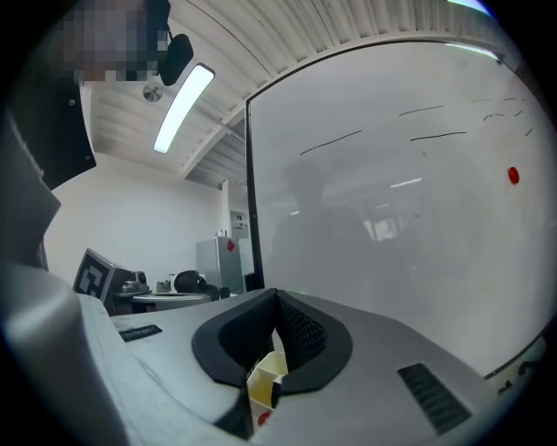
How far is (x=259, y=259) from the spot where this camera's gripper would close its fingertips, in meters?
0.168

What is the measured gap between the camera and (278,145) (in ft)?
0.973

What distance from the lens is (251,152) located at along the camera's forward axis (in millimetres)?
340

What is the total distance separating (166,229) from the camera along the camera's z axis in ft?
6.474

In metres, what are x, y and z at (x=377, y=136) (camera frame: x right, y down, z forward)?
(0.181, -0.158, 0.183)

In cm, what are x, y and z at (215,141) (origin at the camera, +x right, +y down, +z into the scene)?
(-99.9, -127.1, 177.3)

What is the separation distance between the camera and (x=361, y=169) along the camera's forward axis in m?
0.196

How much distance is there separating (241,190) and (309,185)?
137.94 inches

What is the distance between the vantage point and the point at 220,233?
2.379 m

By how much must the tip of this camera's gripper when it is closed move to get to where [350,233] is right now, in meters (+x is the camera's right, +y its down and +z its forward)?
(0.121, -0.034, 0.088)

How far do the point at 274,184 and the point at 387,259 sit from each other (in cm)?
25.4

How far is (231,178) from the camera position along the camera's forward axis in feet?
10.502

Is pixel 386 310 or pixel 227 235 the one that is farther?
pixel 227 235

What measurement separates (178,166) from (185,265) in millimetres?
2034

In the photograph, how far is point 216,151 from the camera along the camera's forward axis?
2.247 meters

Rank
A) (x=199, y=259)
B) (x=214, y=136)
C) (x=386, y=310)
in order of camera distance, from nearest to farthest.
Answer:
(x=386, y=310) < (x=214, y=136) < (x=199, y=259)

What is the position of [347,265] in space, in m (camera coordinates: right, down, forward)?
(0.109, 0.068, 0.190)

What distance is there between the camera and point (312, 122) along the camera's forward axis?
25.7cm

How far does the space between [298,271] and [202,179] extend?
11.101 ft

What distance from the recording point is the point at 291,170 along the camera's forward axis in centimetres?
26.9

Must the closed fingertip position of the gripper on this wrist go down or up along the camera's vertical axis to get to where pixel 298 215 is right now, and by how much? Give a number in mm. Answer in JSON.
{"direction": "up", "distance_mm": 65}

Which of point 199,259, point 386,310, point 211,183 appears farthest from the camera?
point 211,183

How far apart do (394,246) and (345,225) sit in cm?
8.3

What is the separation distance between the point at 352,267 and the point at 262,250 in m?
0.177

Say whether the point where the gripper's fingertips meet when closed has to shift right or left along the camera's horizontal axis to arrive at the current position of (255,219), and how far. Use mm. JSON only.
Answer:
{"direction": "left", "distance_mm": 45}

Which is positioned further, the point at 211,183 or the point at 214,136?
the point at 211,183

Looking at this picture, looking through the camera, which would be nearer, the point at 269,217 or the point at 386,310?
the point at 386,310
